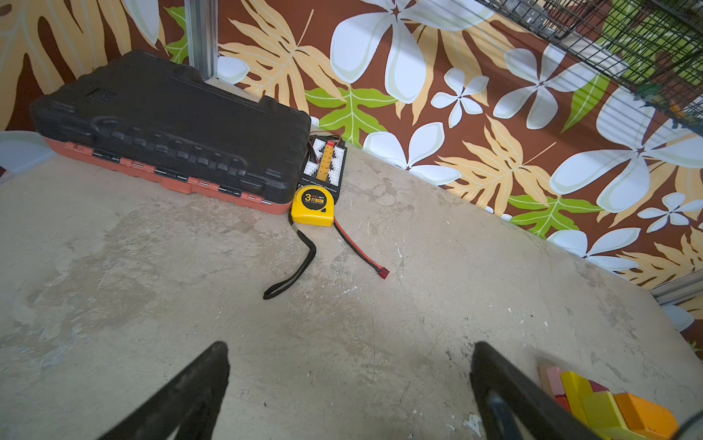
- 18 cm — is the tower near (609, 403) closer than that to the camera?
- Nope.
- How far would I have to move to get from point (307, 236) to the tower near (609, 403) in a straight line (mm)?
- It comes to 369 mm.
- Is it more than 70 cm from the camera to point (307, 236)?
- Nope.
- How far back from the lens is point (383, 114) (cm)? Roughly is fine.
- 51 cm or so.
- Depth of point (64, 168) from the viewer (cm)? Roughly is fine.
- Somewhere near 27 cm.
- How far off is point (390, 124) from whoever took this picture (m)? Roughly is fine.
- Point (390, 124) sits about 0.52 m away.
